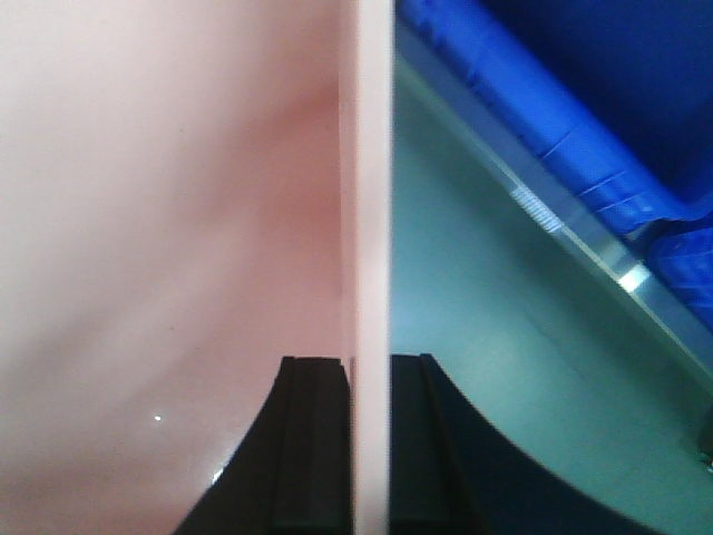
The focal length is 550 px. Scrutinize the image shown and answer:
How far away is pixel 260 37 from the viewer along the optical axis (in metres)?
0.204

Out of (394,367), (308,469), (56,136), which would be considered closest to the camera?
(308,469)

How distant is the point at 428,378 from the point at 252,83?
141 mm

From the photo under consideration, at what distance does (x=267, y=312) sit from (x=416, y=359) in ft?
0.358

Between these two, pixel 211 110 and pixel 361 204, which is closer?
pixel 361 204

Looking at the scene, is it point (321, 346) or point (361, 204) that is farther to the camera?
point (321, 346)

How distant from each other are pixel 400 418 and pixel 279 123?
133 millimetres

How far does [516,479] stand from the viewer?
2.87 inches

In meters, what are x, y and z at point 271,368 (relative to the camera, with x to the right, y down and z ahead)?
(-0.031, 0.045, 0.208)

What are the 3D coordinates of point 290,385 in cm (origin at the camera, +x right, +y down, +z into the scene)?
(-1.2, 2.5, 10.0)

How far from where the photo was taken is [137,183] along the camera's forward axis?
0.192 meters

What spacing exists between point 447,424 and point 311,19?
0.173 m

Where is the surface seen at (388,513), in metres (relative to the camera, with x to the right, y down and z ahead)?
(0.005, 0.035, 0.074)

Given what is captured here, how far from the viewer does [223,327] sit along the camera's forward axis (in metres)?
0.203

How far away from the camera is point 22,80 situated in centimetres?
18.8

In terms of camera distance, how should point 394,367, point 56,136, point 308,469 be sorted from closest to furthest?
1. point 308,469
2. point 394,367
3. point 56,136

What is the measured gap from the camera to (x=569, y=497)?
69 mm

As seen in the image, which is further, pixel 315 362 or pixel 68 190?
pixel 68 190

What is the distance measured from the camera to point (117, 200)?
19.4 cm

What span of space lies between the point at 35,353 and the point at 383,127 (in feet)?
0.527

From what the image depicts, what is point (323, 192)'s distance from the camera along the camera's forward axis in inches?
8.10

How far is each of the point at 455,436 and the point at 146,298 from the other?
0.478 ft

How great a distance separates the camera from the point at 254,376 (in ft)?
0.680
